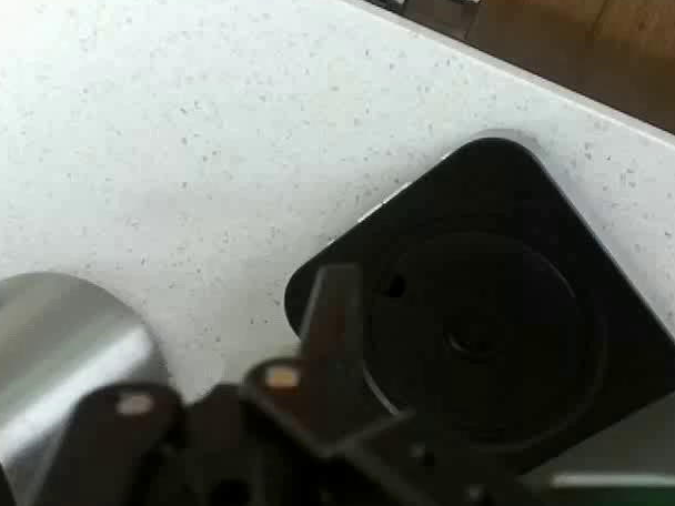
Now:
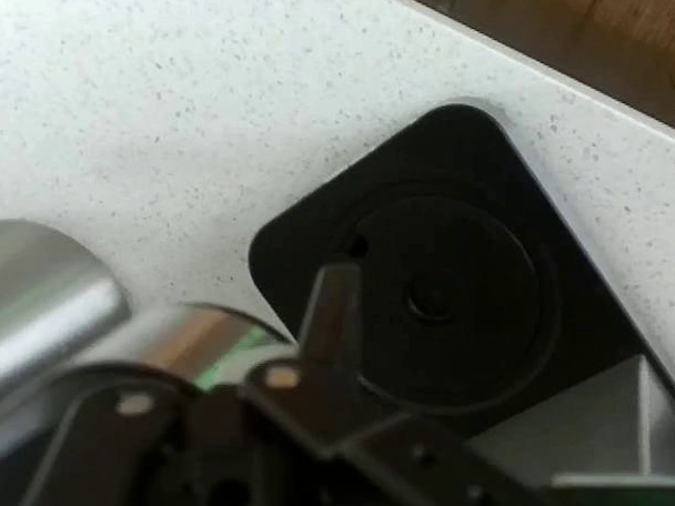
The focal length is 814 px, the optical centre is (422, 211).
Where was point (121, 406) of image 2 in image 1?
on the gripper
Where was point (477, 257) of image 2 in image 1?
[518, 291]
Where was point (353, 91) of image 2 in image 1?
[382, 127]
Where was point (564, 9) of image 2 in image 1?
[570, 25]
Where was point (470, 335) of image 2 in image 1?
[513, 370]
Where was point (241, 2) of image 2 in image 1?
[265, 44]
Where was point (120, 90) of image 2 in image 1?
[145, 137]
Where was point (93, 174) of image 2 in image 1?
[121, 222]
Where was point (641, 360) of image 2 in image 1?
out of view
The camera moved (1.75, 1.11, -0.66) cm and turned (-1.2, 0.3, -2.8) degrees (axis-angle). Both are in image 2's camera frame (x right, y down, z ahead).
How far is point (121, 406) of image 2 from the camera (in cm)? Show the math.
Same point in image 1: it moves with the camera, so can't triangulate
Estimated depth ≈ 10.5 cm
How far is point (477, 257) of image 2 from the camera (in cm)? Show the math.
Same point in image 1: (518, 291)
Lens distortion: small
Without the rotation = (518, 291) rotated by (1.2, -0.3, 2.8) degrees = (510, 278)
Disparity in x = 510 - 477 = 33 px
Pixels from centre = 510 - 422 = 88 px
Depth = (focal length · move right - pixels from centre · move ahead) / disparity = (814 · 1.75 - 88 · (-0.66)) / 33 = (1424.5 - (-58.08)) / 33 = 1482.58 / 33 = 44.9 cm
